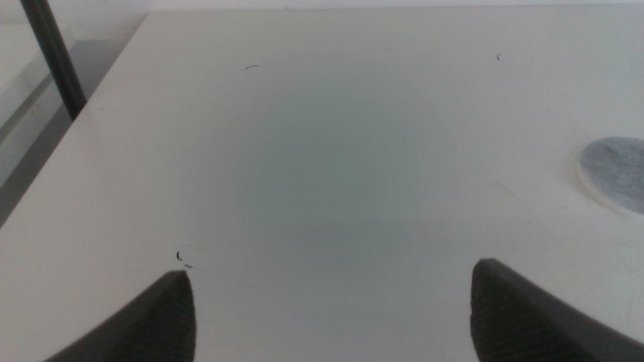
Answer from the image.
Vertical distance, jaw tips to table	4.3 inches
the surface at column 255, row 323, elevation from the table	0.0 inches
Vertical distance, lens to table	8.2 inches
